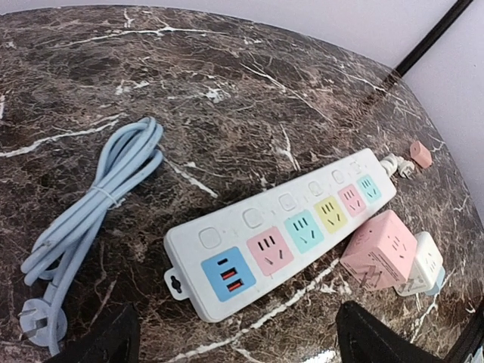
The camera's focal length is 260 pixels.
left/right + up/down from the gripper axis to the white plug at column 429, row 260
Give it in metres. 0.226 m right, 0.095 m down
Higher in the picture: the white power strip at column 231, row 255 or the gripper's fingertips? The white power strip at column 231, row 255
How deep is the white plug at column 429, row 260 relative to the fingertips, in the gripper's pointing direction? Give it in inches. Roughly 4.7 in
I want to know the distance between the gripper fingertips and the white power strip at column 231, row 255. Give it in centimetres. Roughly 10.3 cm
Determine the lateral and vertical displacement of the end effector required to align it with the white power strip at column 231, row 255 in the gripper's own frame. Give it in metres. 0.007 m left, 0.044 m down
